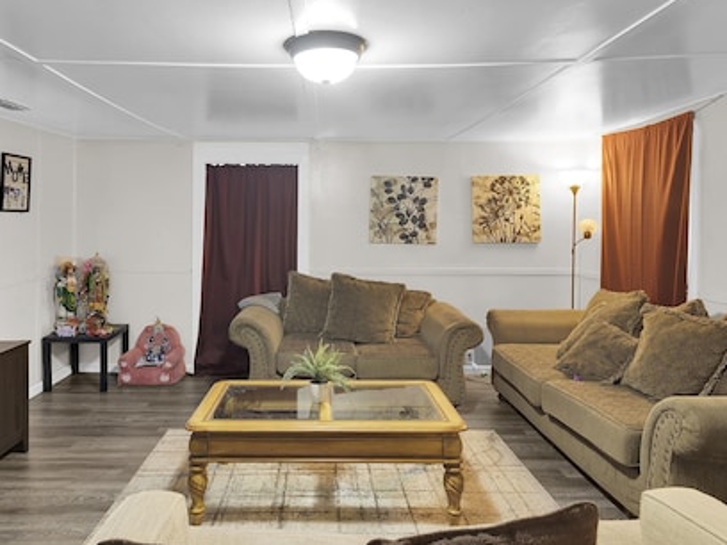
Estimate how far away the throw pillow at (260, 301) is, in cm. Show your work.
Edge pixels: (239, 300), (281, 305)
True size ≈ 37.4 cm
Size in the image = √((281 - 239)² + (305 - 300)²) = 42 px
Focal length ≈ 600 px
Depth = focal length × true size / size in the image = 600 × 37.4 / 42 = 534.3 cm
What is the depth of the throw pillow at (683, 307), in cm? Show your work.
Edge pixels: (640, 309), (707, 309)
True size ≈ 39.0 cm
Size in the image = 707 - 640 = 67 px
Depth = focal length × true size / size in the image = 600 × 39.0 / 67 = 349.3 cm
